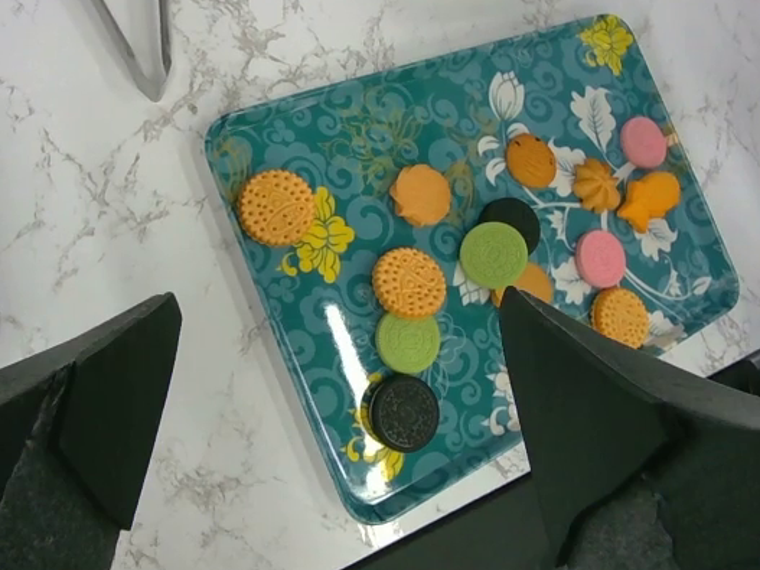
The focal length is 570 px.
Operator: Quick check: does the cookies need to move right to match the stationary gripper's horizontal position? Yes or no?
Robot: No.
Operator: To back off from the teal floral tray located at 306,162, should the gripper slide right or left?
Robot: Right.
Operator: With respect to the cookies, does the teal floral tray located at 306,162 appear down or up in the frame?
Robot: Up.
